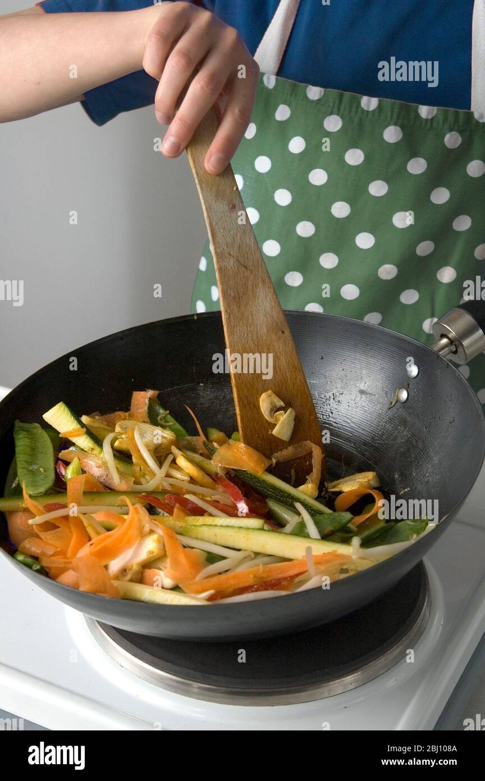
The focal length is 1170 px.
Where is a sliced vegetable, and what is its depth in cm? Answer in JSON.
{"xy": [264, 540], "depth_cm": 72.9}
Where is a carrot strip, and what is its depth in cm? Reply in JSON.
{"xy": [259, 573], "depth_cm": 69.9}
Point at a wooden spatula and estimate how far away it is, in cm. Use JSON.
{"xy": [250, 307], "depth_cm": 82.6}
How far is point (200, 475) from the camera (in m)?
0.817
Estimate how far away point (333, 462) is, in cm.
86.7
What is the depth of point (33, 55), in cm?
90.8
